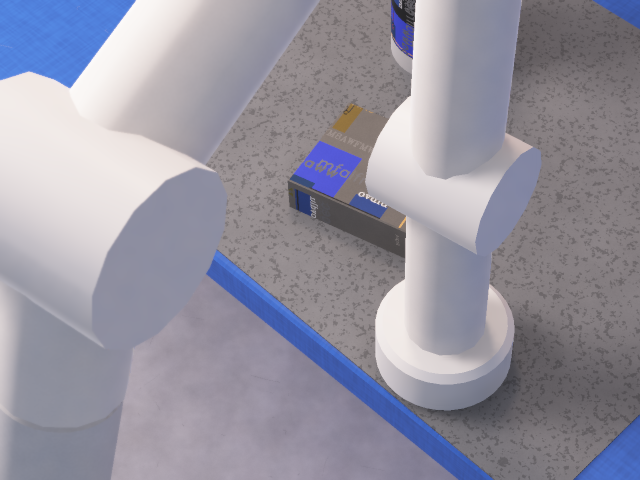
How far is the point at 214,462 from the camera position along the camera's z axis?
1.539 m

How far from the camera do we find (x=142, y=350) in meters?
1.626

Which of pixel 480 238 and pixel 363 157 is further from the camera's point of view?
pixel 363 157

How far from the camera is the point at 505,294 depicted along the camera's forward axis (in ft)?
2.934

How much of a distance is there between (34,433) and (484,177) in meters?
0.299

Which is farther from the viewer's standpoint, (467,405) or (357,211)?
(357,211)

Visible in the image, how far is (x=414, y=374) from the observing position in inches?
32.45

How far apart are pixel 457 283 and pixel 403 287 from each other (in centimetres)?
8.5

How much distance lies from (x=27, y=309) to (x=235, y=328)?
47.28 inches

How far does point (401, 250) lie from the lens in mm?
908

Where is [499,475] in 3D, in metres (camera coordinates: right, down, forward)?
(0.098, 0.128, 0.821)

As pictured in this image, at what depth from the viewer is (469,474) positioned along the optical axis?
83.6cm

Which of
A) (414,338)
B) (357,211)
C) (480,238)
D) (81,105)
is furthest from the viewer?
(357,211)

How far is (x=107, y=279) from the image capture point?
0.410 meters

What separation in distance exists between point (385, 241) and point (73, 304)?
507 mm

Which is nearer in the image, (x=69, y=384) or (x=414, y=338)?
(x=69, y=384)

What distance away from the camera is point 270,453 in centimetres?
154.3

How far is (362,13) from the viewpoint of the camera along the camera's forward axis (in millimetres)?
1043

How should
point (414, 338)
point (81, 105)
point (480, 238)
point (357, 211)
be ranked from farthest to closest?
point (357, 211)
point (414, 338)
point (480, 238)
point (81, 105)

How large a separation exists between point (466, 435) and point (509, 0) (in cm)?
29.2

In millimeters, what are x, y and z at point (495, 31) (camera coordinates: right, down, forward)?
(75, -89, 641)

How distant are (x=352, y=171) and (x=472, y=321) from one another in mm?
154

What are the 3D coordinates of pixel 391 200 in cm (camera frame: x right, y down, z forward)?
(3.5, -1.9, 73.7)
